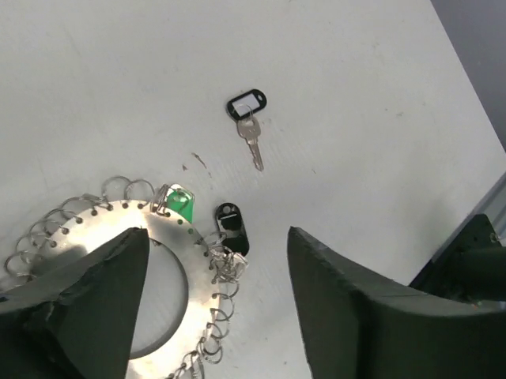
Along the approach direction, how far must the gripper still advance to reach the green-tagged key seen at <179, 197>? 8.8 centimeters ahead.
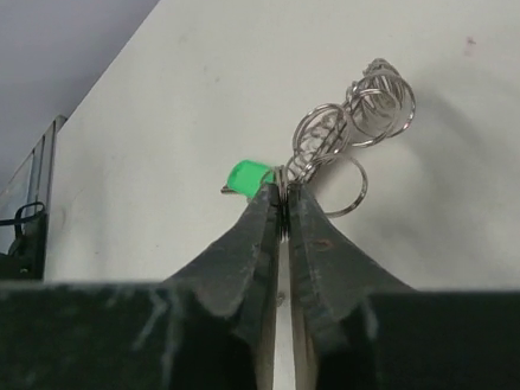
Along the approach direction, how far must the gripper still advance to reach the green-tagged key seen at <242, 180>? 10.0 centimeters ahead.
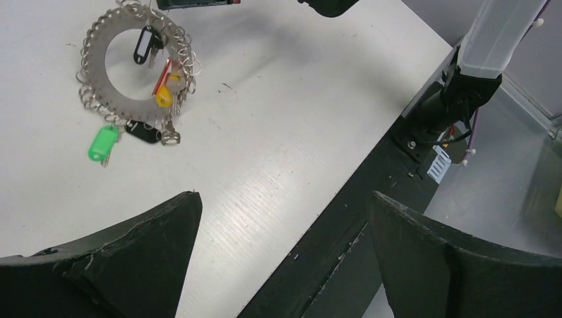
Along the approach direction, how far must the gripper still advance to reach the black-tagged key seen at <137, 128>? 18.1 centimeters ahead.
